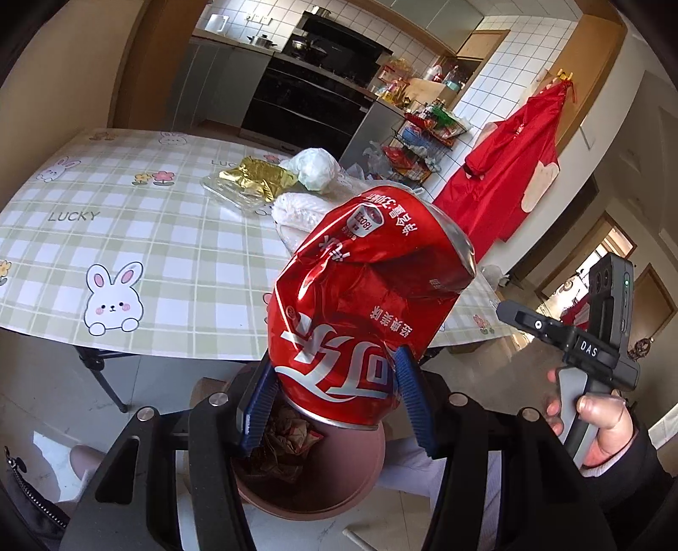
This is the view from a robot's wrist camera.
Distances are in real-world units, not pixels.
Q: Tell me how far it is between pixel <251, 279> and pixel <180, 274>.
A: ~3.5 inches.
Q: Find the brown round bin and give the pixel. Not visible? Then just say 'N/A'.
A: <330, 500>
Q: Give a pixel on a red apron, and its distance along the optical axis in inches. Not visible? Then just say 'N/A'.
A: <509, 178>, 32.2 inches
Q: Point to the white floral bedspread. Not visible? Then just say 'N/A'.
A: N/A
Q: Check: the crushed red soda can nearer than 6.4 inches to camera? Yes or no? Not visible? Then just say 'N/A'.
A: Yes.
